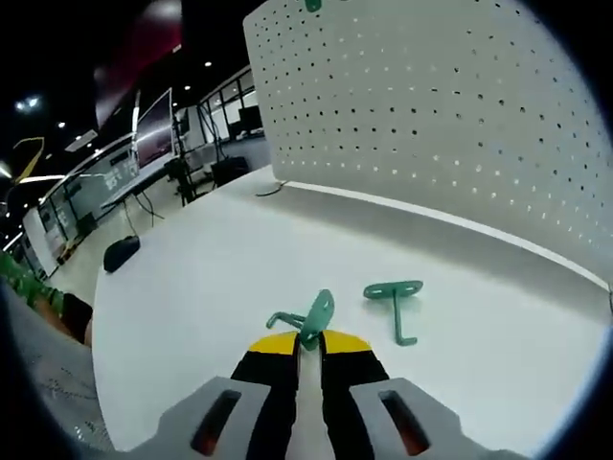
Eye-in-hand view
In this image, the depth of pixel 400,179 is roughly 22.7 cm.
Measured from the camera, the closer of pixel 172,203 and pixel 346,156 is pixel 346,156.
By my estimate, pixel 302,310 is 14.7 cm from the camera.
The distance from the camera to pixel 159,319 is 14.9 cm.
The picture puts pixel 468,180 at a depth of 16.5 cm.
